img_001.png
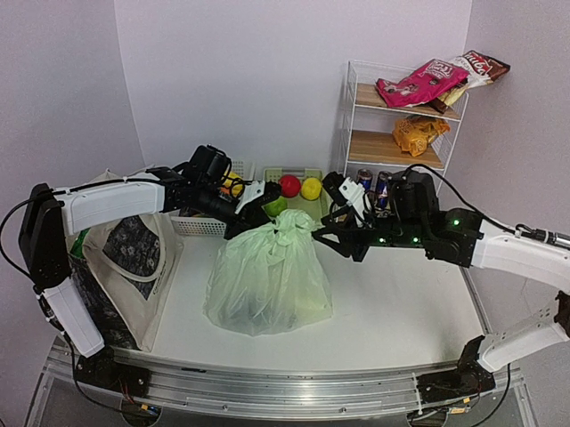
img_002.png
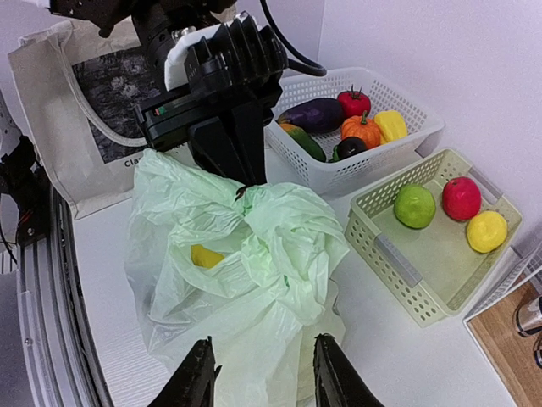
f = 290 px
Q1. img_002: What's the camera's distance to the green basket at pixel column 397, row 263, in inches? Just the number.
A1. 12.9

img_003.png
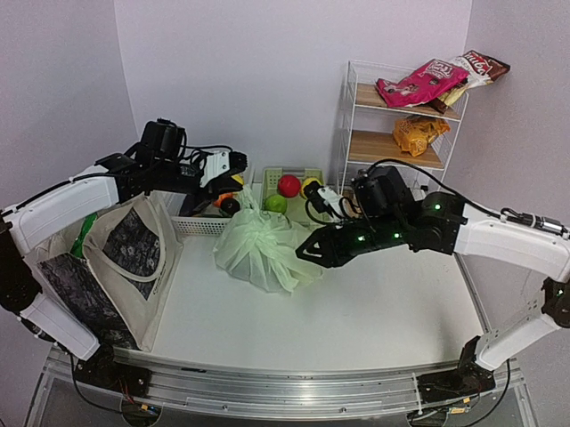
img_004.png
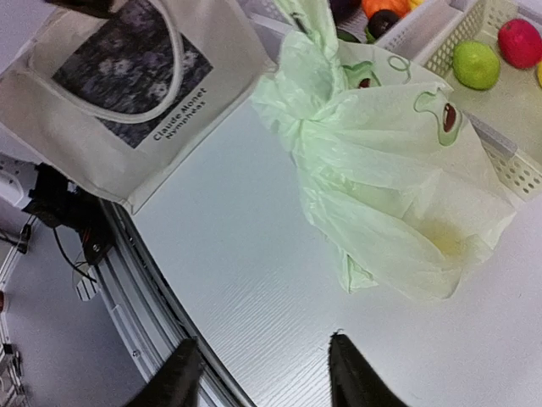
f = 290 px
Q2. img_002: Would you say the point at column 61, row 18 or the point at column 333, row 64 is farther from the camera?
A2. point at column 333, row 64

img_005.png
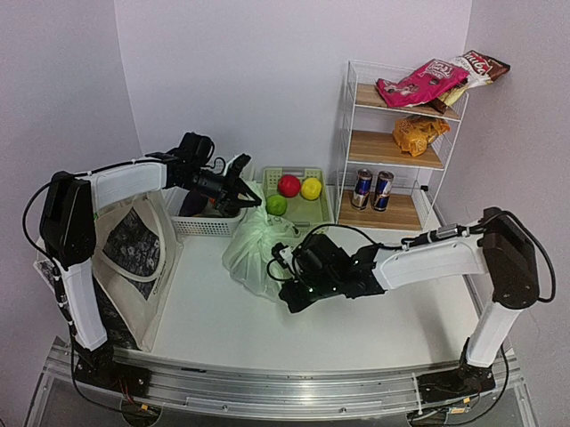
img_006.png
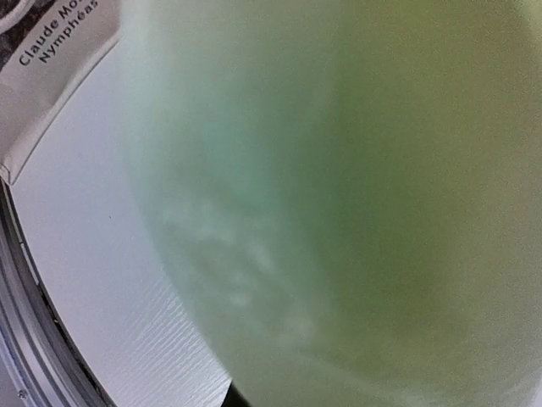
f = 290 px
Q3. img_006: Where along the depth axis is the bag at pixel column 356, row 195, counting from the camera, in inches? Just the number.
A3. 6.4

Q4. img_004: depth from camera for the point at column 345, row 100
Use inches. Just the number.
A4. 6.3

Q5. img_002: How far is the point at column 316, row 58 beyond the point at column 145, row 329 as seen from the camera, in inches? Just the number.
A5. 19.2

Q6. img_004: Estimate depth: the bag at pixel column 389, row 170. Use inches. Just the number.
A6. 6.5

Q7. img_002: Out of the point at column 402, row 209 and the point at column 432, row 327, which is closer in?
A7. point at column 432, row 327

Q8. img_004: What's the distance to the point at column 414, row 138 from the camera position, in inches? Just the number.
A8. 6.5

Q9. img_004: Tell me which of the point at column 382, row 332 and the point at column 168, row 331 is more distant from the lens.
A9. point at column 168, row 331

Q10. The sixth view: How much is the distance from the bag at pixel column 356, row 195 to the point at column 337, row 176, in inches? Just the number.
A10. 0.6

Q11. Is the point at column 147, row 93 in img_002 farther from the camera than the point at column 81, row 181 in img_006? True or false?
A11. True.

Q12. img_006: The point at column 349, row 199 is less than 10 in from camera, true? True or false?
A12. True.

